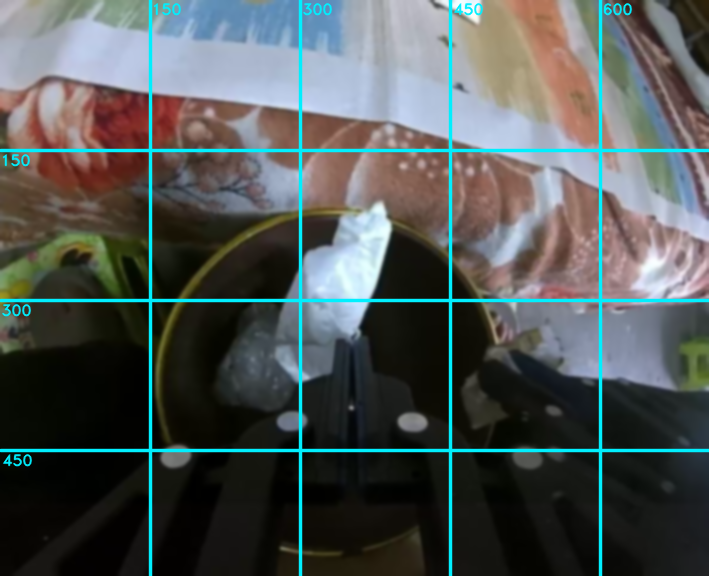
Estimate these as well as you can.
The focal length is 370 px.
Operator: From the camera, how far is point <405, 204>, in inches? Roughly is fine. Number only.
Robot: 9
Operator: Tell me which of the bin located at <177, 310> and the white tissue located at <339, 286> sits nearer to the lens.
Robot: white tissue
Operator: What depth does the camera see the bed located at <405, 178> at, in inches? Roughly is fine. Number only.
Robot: 9
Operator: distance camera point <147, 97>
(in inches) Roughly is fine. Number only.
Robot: 6
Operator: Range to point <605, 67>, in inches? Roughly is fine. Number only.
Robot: 14
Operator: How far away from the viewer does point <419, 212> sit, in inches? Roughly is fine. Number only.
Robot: 10
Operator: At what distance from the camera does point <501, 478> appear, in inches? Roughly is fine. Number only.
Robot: 3
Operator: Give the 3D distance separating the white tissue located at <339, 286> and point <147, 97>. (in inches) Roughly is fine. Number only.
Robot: 6
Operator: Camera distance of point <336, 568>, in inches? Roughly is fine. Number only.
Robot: 9
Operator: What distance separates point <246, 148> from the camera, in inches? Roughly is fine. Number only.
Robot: 7
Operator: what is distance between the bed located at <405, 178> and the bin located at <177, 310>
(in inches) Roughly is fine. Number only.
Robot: 6
